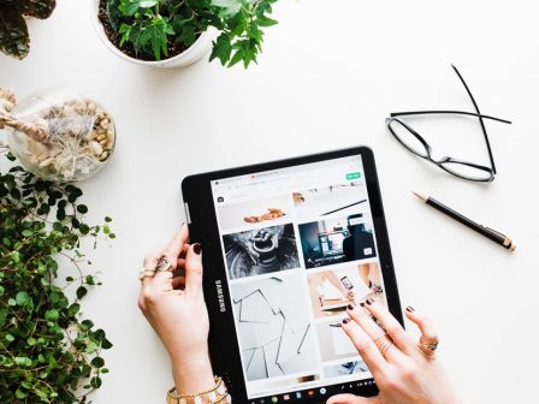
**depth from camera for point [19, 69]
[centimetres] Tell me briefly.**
Roughly 116 centimeters from the viewpoint.

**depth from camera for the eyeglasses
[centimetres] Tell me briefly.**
Roughly 114 centimeters from the viewpoint.

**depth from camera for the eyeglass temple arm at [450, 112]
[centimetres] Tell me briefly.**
Roughly 115 centimeters from the viewpoint.

